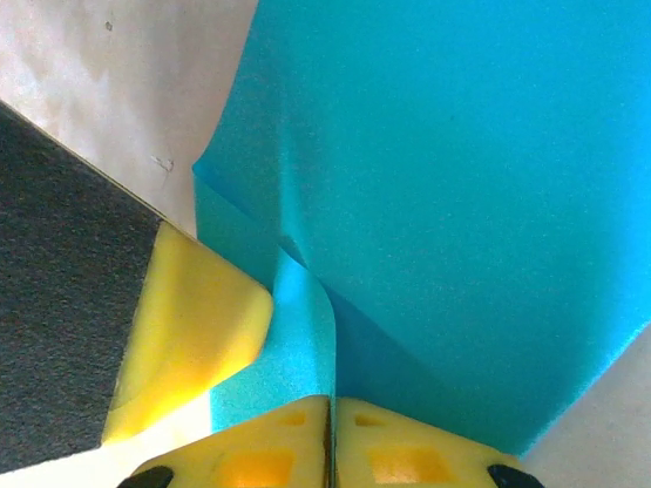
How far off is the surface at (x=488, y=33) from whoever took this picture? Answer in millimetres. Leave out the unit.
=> 78
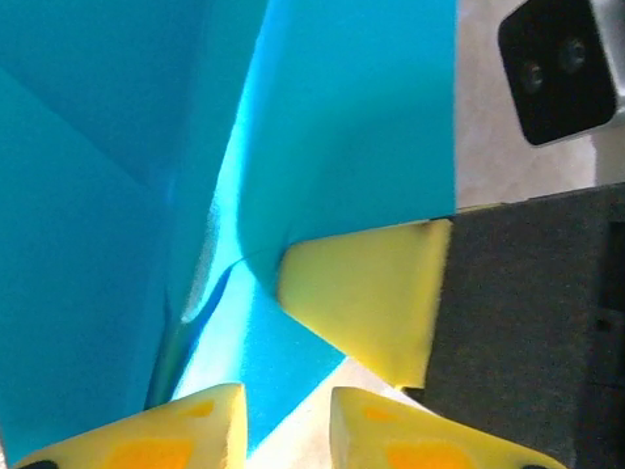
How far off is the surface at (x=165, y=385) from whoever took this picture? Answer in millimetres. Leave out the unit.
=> 110
